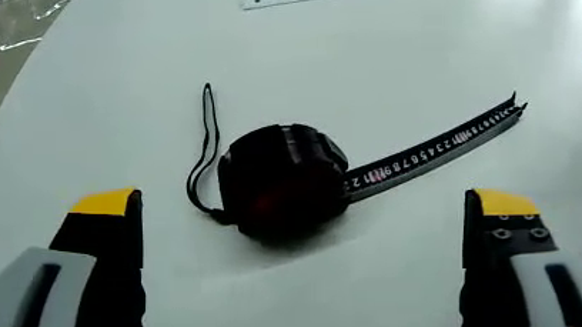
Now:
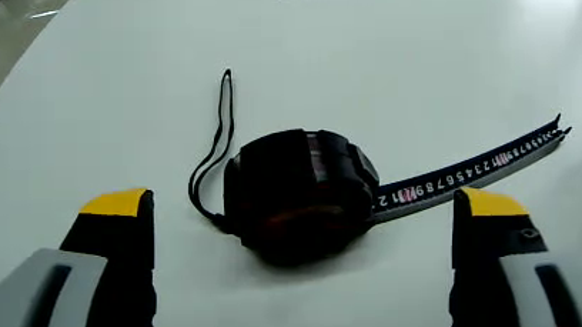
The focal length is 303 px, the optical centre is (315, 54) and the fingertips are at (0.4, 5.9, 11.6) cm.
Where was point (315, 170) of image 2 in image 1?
[292, 155]
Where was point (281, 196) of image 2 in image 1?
[268, 179]
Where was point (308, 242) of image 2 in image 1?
[294, 220]
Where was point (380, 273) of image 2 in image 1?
[361, 245]
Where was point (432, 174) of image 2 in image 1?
[398, 155]
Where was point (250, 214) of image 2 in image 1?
[242, 201]
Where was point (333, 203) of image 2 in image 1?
[309, 182]
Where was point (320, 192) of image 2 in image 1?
[297, 172]
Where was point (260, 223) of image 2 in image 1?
[250, 208]
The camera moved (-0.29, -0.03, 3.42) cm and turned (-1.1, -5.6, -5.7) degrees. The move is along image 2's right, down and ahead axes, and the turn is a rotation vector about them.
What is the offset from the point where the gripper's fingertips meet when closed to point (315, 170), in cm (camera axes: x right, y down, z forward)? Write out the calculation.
Match in image 1: (292, 155)
Lens distortion: small
Without the rotation = (292, 155) rotated by (1.1, 5.6, 5.7) degrees = (312, 147)
Disparity in y = 147 − 170 = -23 px
Pixels from centre = 147 − 54 = 93 px
Depth = (focal length × move down − pixels from centre × move ahead) / disparity = (303 × (-0.03) − 93 × 3.42) / (-23) = (-9.09 − 318.06) / (-23) = -327.15 / (-23) = 14.2 cm
Right of the camera ≈ 0.0 cm
Down from the camera ≈ 5.7 cm
Offset = (right, down, depth) − fingertips = (0.0, 5.7, 14.2) − (0.4, 5.9, 11.6) = (-0.4, -0.2, 2.6) cm
Would the fingertips close on that exact spot? no
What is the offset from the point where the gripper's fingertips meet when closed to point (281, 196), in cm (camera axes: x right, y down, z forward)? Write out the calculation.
Match in image 1: (268, 179)
Lens distortion: large, but it has little effect on this depth
Without the rotation = (268, 179) rotated by (1.1, 5.6, 5.7) degrees = (287, 167)
Disparity in y = 167 − 196 = -29 px
Pixels from centre = 167 − 54 = 113 px
Depth = (focal length × move down − pixels from centre × move ahead) / disparity = (303 × (-0.03) − 113 × 3.42) / (-29) = (-9.09 − 386.46) / (-29) = -395.55 / (-29) = 13.6 cm
Right of the camera ≈ -1.7 cm
Down from the camera ≈ 6.9 cm
Offset = (right, down, depth) − fingertips = (-1.7, 6.9, 13.6) − (0.4, 5.9, 11.6) = (-2.1, 1.0, 2.0) cm
Would the fingertips close on that exact spot? no
